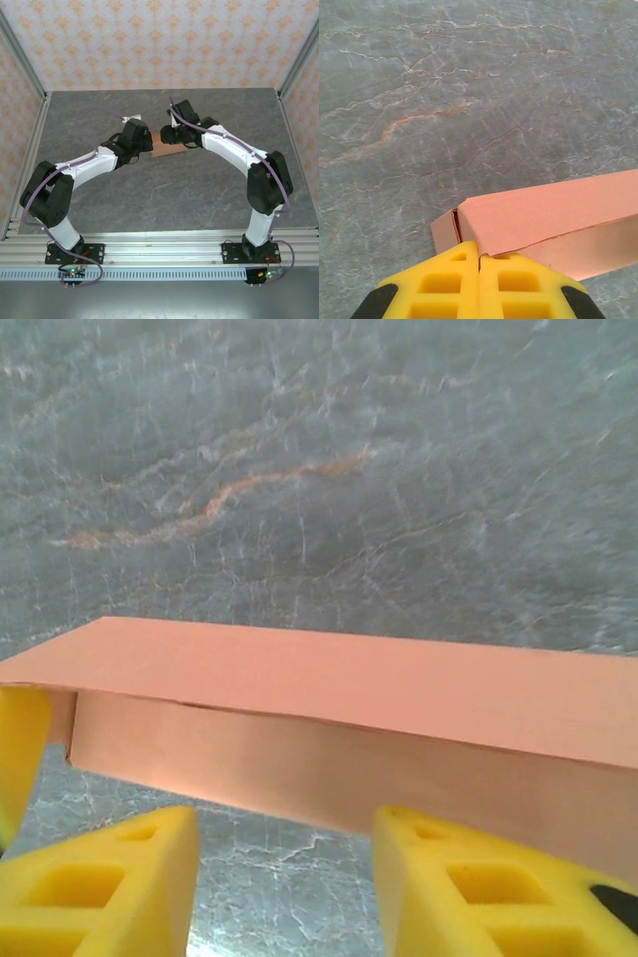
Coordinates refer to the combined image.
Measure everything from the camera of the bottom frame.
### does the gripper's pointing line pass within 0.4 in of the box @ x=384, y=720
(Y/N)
N

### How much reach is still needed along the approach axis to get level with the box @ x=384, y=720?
9 mm

